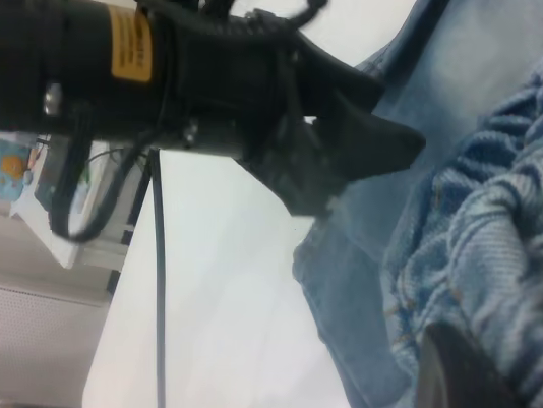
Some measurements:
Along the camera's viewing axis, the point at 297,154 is 26.6 centimetres out.
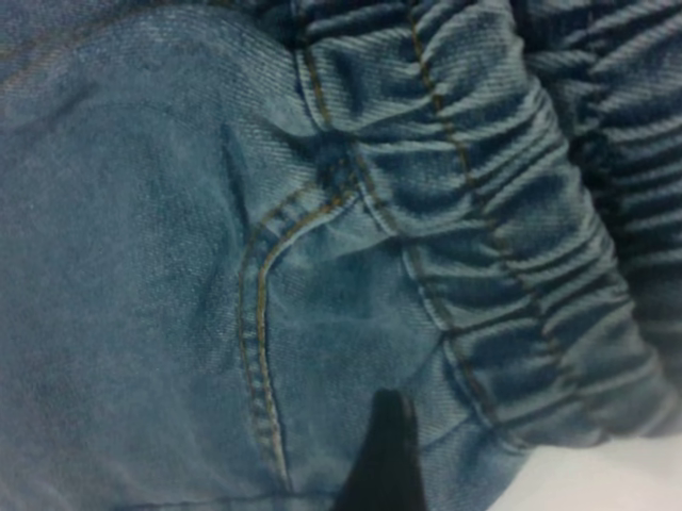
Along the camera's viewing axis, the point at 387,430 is 10.7 centimetres out.
